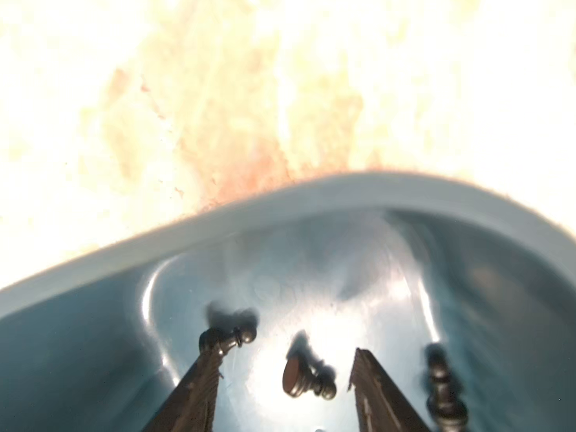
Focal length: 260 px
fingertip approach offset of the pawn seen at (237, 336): 0.9 inches
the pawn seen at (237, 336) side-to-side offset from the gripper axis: Left 0.8 inches
